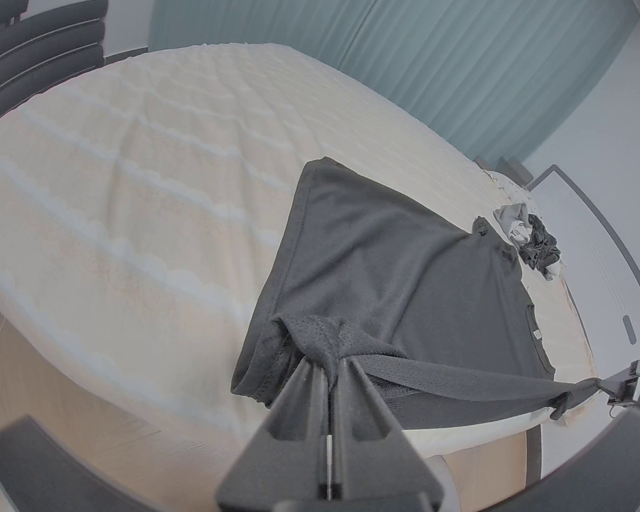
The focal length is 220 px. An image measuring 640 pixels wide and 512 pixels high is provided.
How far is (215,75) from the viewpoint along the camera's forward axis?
338 millimetres

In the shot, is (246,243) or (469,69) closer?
(246,243)

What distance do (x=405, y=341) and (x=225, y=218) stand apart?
0.199 meters

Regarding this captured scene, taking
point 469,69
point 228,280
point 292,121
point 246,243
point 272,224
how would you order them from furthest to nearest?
point 469,69 > point 292,121 > point 272,224 > point 246,243 > point 228,280

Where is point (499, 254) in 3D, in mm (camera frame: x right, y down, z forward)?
(444, 0, 440)

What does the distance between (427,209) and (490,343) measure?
242 mm

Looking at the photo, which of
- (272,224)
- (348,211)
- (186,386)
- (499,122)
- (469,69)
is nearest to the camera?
(186,386)

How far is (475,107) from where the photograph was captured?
1.174 m

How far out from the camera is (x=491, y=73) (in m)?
0.946

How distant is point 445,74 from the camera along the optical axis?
41.90 inches

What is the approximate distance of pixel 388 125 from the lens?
0.636 metres

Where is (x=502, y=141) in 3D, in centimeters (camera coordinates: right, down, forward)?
(152.1, -94.2, 132.1)

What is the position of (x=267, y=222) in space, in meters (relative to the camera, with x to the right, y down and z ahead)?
(-0.051, -0.032, 0.208)

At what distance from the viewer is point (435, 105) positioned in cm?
124.3

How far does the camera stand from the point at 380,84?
1.227m

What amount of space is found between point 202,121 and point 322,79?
0.652 metres

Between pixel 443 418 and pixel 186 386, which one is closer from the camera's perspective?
pixel 186 386

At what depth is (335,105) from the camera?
515 mm

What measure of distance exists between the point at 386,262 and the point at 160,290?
21.4 cm

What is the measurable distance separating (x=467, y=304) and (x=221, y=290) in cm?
30.5

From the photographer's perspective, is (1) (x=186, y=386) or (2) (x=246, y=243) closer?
(1) (x=186, y=386)

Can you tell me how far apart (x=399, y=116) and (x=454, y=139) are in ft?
3.078

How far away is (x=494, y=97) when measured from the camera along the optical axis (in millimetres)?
1072
